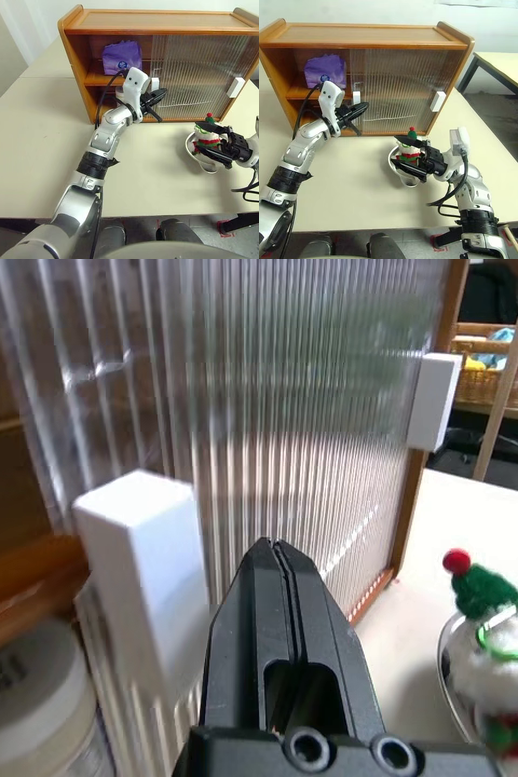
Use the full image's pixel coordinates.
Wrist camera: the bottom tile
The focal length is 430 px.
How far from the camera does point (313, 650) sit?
0.069 metres

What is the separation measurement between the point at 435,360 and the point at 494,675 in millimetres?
173

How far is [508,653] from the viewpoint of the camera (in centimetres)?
21.1

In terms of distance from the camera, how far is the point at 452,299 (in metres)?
0.252

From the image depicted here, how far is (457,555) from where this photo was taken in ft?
0.808

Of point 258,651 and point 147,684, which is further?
point 147,684

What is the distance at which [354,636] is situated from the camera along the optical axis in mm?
74

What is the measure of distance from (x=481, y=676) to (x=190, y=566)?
200 mm

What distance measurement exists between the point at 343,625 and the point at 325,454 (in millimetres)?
126

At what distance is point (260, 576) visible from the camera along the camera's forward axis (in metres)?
0.084

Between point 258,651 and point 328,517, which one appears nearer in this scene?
point 258,651

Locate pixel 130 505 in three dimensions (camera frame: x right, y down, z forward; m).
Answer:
(-0.024, -0.002, 0.078)

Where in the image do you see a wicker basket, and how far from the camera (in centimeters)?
(503, 363), 88.9 centimeters

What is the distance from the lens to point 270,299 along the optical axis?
0.390 feet

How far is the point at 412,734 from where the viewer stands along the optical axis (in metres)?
0.232

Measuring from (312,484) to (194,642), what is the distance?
10.7 cm

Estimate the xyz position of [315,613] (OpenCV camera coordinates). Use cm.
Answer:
(1.0, 1.7, 7.7)

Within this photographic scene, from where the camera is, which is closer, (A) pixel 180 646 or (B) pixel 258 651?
(B) pixel 258 651
